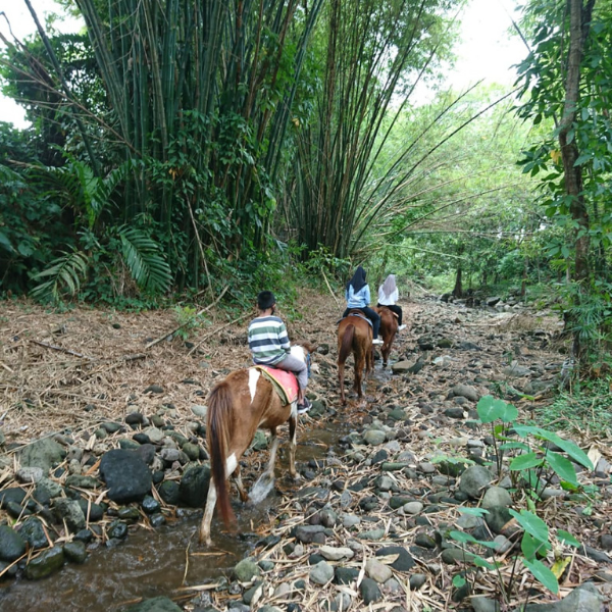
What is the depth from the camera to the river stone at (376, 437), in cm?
336.3
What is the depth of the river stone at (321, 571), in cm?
178.8
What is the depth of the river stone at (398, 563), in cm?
182.7
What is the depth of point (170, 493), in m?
2.50
